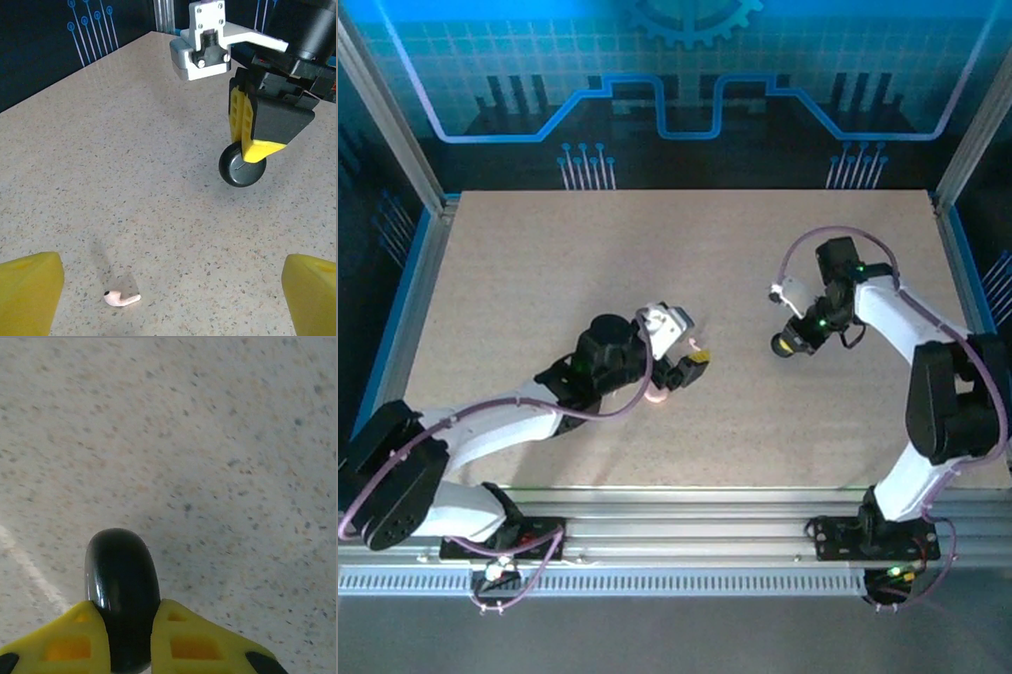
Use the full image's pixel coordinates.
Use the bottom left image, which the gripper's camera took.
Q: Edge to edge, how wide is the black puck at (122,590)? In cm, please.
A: 1.9 centimeters
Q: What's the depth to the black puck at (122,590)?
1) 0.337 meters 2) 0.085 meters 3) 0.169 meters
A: 2
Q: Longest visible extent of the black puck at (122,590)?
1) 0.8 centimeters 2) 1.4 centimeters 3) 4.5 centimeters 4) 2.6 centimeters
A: 3
